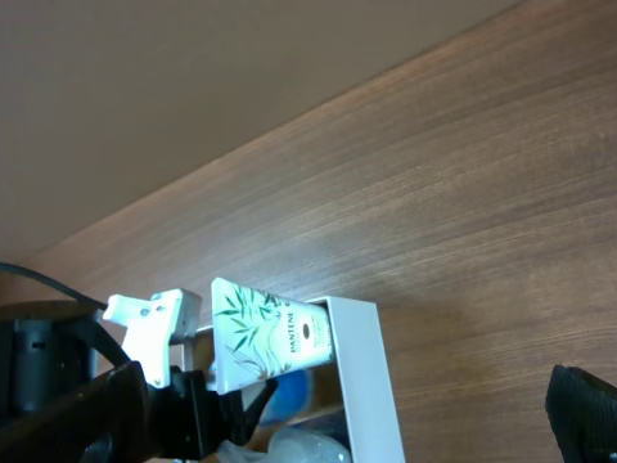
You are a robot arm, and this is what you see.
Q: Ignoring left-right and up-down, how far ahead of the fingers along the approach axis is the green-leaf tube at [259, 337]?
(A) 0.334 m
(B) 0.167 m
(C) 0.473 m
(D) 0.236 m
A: B
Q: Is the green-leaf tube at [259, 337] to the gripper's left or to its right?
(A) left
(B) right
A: A
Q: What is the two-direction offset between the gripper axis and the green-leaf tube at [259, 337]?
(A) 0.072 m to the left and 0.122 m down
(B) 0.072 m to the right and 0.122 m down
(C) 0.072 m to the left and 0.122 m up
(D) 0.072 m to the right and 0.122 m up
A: A
